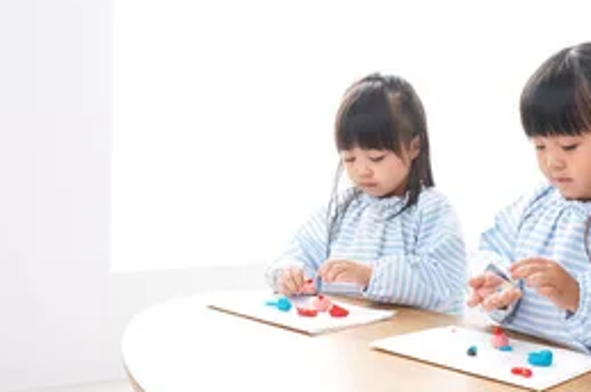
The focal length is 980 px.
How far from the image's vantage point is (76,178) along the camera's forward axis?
109 inches

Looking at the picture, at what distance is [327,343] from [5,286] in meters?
1.53

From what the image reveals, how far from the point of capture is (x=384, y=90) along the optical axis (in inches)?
74.3

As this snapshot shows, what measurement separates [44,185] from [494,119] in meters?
1.81

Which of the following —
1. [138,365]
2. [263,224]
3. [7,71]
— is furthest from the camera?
[263,224]

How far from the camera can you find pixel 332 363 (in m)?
1.29

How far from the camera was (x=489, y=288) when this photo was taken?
147 centimetres

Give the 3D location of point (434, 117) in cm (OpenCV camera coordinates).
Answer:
(53, -30, 367)

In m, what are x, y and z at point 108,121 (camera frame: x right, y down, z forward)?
(-0.52, -0.21, 2.79)

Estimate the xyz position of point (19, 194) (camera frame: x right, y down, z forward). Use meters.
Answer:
(-0.73, -0.01, 2.69)

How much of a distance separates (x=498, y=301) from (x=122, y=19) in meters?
1.93

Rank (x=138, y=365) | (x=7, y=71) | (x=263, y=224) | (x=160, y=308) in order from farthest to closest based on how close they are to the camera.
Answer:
(x=263, y=224)
(x=7, y=71)
(x=160, y=308)
(x=138, y=365)

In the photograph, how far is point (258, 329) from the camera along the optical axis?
1.48 m

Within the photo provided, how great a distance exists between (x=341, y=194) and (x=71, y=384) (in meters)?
1.16

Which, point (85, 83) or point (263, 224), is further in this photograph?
point (263, 224)

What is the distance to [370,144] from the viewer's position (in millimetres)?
1867

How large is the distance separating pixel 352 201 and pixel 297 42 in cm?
149

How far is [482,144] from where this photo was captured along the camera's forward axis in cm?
376

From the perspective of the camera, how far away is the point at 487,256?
172cm

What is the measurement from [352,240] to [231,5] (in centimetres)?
150

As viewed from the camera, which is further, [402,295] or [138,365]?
[402,295]

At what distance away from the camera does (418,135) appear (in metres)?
1.91

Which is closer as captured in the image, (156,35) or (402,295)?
(402,295)
